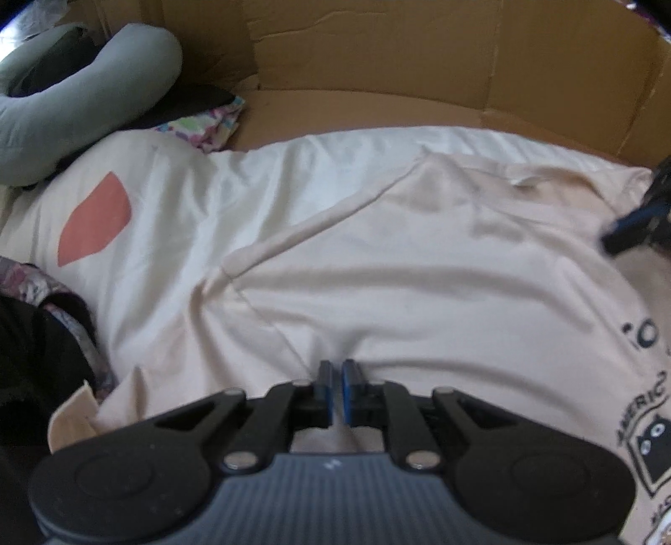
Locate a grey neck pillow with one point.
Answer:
(84, 113)

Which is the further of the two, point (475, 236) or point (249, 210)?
point (249, 210)

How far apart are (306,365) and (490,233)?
0.474ft

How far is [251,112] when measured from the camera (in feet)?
1.101

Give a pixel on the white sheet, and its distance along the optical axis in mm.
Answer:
(294, 176), 223 mm

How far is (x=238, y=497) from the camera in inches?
1.86

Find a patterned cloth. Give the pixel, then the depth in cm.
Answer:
(210, 126), 26.8 cm

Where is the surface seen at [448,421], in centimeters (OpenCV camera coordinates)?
(3.2, 3.6, 7.6)

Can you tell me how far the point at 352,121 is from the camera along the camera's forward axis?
30.4 cm

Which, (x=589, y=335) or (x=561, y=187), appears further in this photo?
(x=561, y=187)

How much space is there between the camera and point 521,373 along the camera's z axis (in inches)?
5.35

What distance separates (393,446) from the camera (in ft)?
0.219

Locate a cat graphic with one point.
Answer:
[648,445]

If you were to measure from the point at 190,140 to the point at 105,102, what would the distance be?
0.324ft

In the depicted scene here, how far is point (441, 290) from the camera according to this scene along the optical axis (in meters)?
0.172

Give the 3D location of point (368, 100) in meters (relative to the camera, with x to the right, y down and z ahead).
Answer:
(0.041, -0.235, 0.324)

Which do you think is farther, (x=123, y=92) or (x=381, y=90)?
(x=381, y=90)

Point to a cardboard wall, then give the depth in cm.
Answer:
[420, 55], 27.0 cm

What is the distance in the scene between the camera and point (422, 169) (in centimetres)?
19.9

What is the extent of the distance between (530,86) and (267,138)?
0.322 metres

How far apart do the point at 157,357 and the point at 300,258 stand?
11.0 centimetres

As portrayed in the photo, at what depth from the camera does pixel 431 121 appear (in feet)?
0.976
